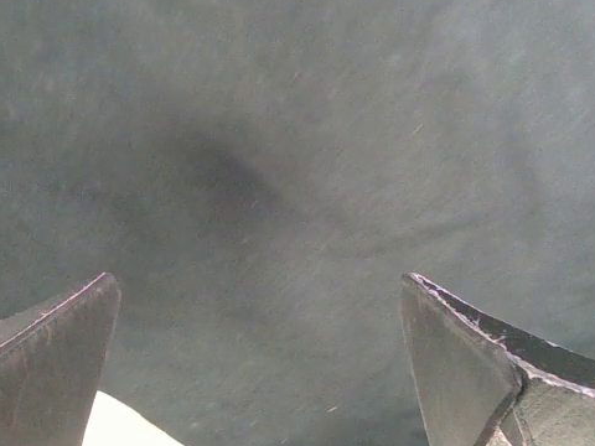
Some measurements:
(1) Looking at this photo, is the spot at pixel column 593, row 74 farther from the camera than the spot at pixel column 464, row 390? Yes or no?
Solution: Yes.
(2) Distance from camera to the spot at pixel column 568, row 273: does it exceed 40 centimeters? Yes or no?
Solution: No.
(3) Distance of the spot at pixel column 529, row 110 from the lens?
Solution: Close to 22.0 centimeters.
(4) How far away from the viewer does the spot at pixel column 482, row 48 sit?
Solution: Estimated at 20.4 centimeters.
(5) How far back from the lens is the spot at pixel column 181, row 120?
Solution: Its depth is about 18.0 centimeters.
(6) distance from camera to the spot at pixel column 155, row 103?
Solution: Close to 17.6 centimeters.
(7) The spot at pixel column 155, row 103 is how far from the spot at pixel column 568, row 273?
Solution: Estimated: 22.0 centimeters.
